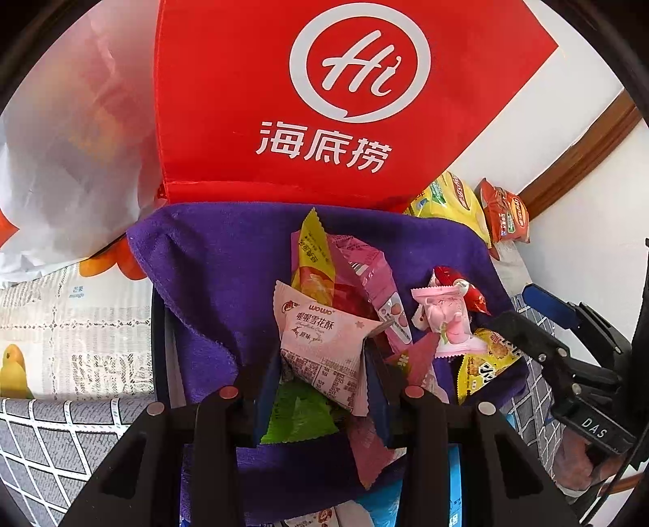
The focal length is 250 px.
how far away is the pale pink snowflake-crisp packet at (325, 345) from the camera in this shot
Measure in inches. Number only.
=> 4.2
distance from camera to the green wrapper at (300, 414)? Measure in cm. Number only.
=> 10.5
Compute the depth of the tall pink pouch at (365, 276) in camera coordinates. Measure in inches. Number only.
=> 5.6
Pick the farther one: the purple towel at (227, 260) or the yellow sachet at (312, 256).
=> purple towel
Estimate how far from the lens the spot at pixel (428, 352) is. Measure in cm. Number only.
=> 9.8
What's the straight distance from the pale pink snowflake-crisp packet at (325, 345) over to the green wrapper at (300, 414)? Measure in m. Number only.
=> 0.036
